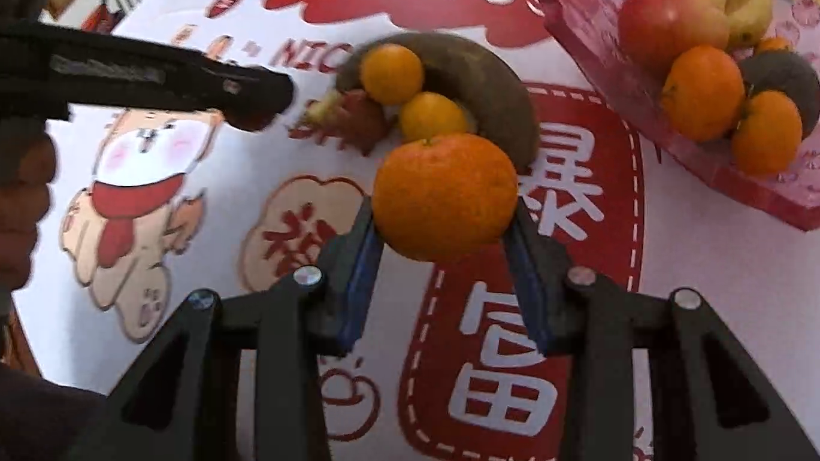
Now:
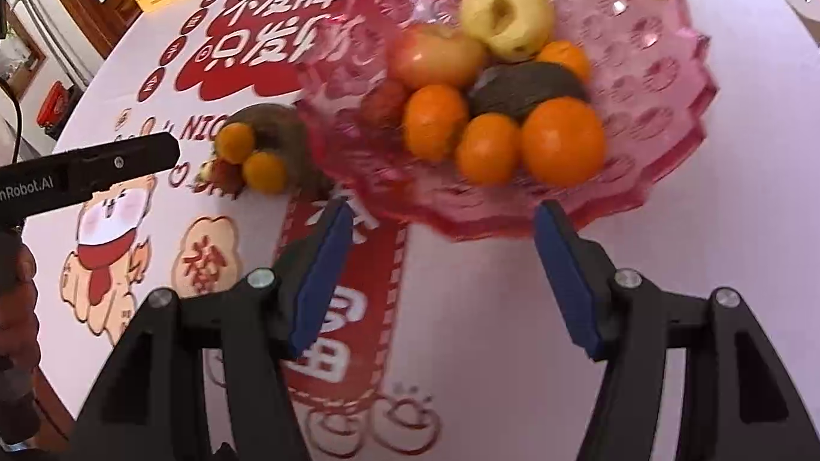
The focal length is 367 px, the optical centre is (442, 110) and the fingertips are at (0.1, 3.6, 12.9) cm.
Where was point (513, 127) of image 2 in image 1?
[796, 109]
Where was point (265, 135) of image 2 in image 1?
[437, 73]
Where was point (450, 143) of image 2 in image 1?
[736, 114]
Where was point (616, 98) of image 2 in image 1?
out of view
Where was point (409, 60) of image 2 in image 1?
[663, 15]
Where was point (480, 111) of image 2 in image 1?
[754, 87]
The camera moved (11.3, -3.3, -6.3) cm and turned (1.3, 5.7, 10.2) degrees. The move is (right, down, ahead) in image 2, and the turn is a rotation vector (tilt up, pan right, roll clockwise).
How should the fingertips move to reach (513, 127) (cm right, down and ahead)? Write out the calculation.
Match in image 1: (796, 109)
Lens distortion: too large to triangulate
Depth by eye ≈ 18.9 cm
Right of the camera = (x - centre x) × depth / focal length = (513 - 442) × 18.9 / 367 = 3.7 cm
Down from the camera = (y - centre y) × depth / focal length = (127 - 110) × 18.9 / 367 = 0.9 cm
From the fingertips = (right, down, depth) - fingertips = (3.7, 0.9, 18.9) - (0.1, 3.6, 12.9) = (3.6, -2.7, 6.0) cm
Between the fingers? no
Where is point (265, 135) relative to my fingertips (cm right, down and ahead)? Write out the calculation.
Match in image 1: (437, 73)
Lens distortion: too large to triangulate
Depth by eye ≈ 26.3 cm
Right of the camera ≈ -13.9 cm
Down from the camera ≈ 2.0 cm
From the fingertips = (right, down, depth) - fingertips = (-13.9, 2.0, 26.3) - (0.1, 3.6, 12.9) = (-14.0, -1.6, 13.4) cm
Between the fingers? no
